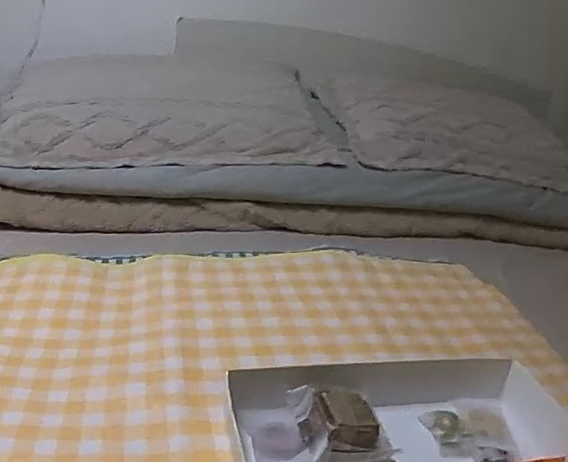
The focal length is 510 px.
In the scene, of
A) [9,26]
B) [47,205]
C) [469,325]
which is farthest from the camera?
[9,26]

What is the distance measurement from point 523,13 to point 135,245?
1.624 meters

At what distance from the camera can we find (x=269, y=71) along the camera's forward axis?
131.6 centimetres

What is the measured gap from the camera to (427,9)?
153.6 cm

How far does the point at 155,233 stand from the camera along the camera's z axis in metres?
0.935

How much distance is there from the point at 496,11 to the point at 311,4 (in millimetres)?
721

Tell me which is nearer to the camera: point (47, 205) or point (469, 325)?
point (469, 325)

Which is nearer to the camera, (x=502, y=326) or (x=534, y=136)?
(x=502, y=326)

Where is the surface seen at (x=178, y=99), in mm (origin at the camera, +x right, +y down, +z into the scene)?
(-221, -295, 1117)

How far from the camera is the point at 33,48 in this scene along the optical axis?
4.234 ft

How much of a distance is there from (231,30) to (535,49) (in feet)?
3.788

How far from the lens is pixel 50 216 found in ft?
3.023

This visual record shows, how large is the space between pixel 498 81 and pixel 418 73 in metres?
0.361

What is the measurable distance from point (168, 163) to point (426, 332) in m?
0.586

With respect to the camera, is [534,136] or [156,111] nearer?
[156,111]

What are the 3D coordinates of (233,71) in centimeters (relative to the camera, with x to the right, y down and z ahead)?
(-11.9, -40.9, 128.9)

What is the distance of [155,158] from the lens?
0.987 m

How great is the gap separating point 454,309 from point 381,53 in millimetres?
1055

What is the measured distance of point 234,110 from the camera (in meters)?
1.105

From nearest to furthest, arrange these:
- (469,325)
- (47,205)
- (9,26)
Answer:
(469,325) < (47,205) < (9,26)

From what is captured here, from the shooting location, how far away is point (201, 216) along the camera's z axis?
95.3 centimetres

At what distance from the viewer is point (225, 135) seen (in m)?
1.042

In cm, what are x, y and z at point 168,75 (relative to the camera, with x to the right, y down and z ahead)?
(-26.7, -38.7, 122.2)
